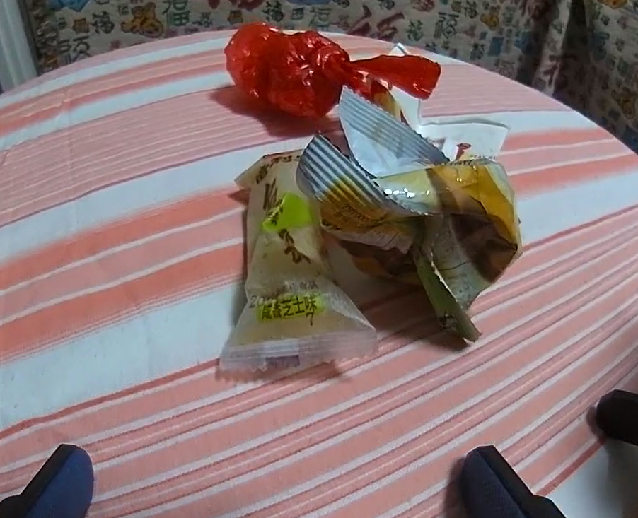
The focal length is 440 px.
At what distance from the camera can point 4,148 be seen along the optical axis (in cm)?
20.7

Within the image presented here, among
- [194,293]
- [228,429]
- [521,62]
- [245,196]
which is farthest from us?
[521,62]

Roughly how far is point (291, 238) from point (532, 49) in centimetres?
92.1

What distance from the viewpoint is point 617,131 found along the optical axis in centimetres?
70.5

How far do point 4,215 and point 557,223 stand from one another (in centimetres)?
26.2

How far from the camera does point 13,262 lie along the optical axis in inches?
5.75

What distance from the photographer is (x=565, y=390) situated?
130mm

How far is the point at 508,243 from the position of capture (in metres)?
0.107

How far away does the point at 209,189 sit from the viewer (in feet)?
0.599

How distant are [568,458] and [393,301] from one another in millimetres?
80

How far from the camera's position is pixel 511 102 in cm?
29.7

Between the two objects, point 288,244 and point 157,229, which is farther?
point 157,229

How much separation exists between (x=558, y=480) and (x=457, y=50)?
0.816m

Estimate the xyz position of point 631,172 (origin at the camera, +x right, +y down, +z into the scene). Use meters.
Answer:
(0.226, -0.072, 0.257)

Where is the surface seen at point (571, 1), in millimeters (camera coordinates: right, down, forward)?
(508, -530, 660)

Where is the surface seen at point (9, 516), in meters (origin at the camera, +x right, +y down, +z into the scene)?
(-0.063, 0.050, 0.062)

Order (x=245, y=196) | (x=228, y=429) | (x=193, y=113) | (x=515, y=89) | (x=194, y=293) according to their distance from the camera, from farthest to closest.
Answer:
(x=515, y=89)
(x=193, y=113)
(x=245, y=196)
(x=194, y=293)
(x=228, y=429)

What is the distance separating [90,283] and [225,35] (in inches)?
10.92

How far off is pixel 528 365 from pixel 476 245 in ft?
0.180

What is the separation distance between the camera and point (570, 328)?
0.491 ft

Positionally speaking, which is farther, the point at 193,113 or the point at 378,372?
the point at 193,113

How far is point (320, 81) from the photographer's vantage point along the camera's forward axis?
0.202 metres

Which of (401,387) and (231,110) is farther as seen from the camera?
(231,110)
